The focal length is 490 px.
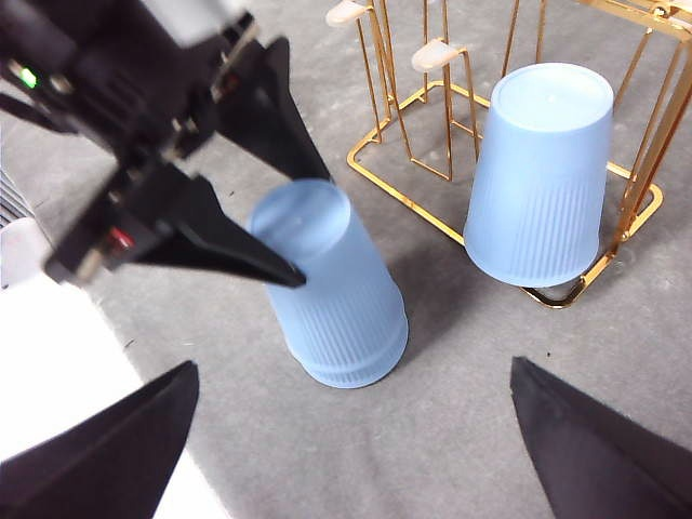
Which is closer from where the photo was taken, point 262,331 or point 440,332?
point 440,332

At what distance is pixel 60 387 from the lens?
0.38m

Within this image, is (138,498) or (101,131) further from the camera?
(101,131)

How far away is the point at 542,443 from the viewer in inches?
4.14

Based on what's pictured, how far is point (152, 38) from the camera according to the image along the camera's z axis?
0.559 feet

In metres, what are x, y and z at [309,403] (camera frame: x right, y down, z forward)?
(-0.030, 0.099, 0.332)

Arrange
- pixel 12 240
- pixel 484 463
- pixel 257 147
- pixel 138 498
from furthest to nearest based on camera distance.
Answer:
1. pixel 12 240
2. pixel 484 463
3. pixel 257 147
4. pixel 138 498

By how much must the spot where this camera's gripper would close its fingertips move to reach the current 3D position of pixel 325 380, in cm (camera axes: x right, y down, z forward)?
(-2.0, 5.2, 20.2)

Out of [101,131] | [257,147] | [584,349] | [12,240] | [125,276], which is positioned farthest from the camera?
[12,240]

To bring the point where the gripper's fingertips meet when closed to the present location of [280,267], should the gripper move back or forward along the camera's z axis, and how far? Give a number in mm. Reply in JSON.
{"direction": "forward", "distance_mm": 96}

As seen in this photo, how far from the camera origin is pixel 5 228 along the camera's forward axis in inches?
19.38

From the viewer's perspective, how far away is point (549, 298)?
1.100 feet

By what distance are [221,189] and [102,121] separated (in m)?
0.29

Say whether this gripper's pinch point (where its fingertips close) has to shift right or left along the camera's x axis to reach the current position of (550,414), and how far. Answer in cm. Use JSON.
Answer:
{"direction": "right", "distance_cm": 3.9}

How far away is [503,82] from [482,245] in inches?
3.52

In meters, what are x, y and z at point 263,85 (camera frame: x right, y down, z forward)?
(-0.044, -0.082, 0.234)

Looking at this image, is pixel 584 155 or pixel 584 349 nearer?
pixel 584 155

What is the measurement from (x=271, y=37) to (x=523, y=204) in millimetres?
433

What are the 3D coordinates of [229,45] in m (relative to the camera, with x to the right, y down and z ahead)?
(-0.056, -0.095, 0.219)

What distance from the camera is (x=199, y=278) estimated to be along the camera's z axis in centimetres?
40.7

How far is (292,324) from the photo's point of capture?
275 millimetres

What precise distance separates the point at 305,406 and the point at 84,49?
0.808 ft

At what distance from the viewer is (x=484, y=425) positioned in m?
0.30

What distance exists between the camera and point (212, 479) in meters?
0.32

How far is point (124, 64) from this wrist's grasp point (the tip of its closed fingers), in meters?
0.13

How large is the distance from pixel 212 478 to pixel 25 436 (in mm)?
160

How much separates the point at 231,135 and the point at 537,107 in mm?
155
